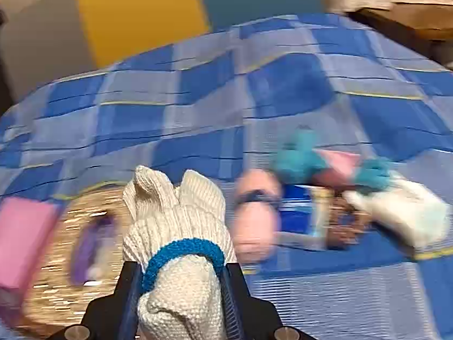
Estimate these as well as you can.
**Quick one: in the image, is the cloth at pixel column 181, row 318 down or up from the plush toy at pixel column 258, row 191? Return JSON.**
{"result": "down"}

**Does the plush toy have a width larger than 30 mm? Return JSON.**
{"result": true}

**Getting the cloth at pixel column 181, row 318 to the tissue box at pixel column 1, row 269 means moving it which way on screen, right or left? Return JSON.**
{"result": "left"}

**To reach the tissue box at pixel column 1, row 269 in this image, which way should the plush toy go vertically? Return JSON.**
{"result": "down"}

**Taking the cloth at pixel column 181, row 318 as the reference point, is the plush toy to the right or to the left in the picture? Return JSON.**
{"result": "right"}

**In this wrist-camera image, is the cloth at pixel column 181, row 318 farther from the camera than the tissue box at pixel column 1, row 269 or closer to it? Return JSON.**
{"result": "closer"}

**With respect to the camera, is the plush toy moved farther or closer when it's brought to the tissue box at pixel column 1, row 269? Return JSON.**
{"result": "closer"}

